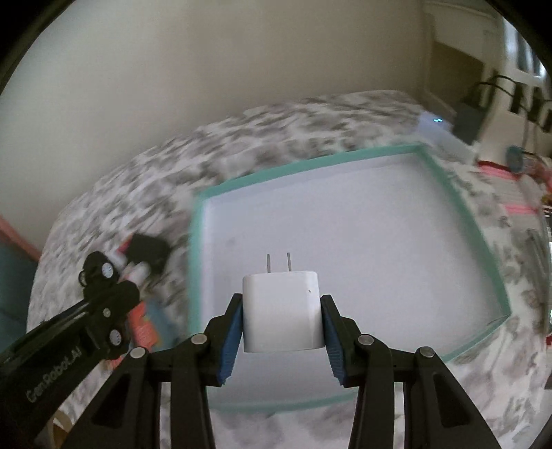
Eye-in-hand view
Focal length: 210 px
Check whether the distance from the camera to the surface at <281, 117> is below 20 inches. Yes.
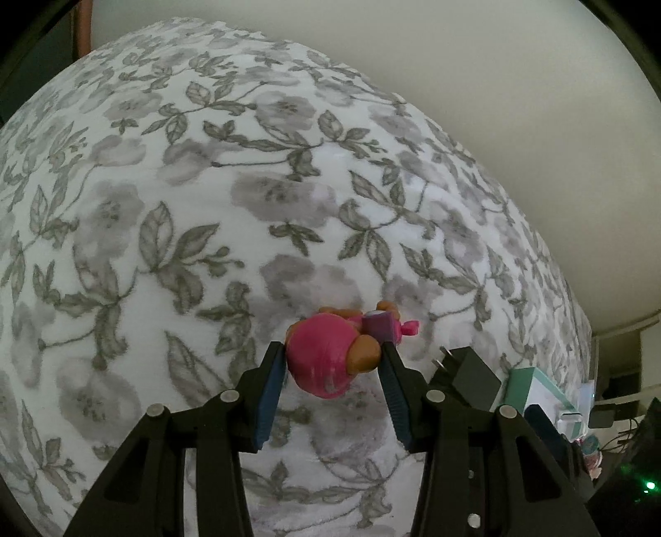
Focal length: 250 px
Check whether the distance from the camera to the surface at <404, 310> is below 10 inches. Yes.
